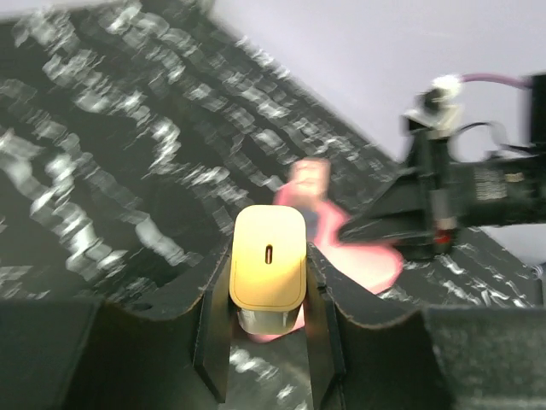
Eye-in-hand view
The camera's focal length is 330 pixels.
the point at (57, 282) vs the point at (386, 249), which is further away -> The point at (386, 249).
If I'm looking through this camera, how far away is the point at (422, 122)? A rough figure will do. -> 0.33m.
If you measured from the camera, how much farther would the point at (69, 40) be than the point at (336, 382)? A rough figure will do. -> 0.30m.
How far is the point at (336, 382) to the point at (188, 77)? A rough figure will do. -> 0.42m.
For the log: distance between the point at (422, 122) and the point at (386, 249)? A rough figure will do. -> 0.13m.
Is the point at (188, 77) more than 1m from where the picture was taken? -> No.
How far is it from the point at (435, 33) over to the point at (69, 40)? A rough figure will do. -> 0.45m.
